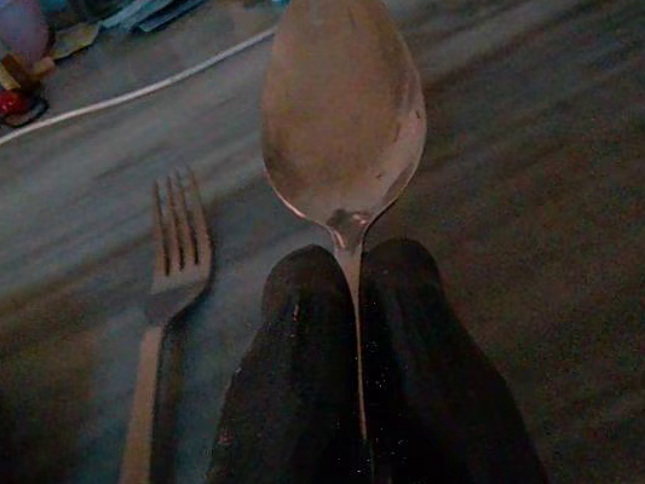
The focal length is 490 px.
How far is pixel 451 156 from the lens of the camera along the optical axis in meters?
0.14

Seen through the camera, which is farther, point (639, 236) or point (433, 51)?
point (433, 51)

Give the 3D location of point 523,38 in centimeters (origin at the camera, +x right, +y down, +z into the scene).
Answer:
(7.1, -7.2, 17.3)

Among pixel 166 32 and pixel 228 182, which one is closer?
pixel 228 182

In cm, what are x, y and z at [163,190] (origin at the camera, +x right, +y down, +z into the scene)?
(-6.5, -2.1, 20.1)

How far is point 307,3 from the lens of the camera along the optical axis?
12.3 centimetres

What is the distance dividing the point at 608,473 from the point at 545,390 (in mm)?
17

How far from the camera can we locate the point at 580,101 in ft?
0.46

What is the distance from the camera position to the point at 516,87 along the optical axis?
0.511ft

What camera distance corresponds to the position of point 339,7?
0.12 metres

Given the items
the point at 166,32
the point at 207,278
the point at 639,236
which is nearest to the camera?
the point at 639,236

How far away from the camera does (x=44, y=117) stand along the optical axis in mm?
352

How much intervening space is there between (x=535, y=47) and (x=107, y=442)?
6.99 inches

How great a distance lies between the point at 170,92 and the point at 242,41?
50 millimetres

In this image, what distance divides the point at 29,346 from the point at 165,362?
0.07 meters

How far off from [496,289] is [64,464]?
0.12m

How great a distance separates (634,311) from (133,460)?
0.370 feet

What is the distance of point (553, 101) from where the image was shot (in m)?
0.14

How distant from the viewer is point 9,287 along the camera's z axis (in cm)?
20.1

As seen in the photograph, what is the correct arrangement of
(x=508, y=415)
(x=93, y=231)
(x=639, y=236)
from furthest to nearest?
(x=93, y=231) > (x=639, y=236) > (x=508, y=415)

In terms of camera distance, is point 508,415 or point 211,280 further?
point 211,280

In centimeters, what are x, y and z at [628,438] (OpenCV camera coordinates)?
(5.2, 3.3, 8.5)

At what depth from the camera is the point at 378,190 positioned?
0.12 m
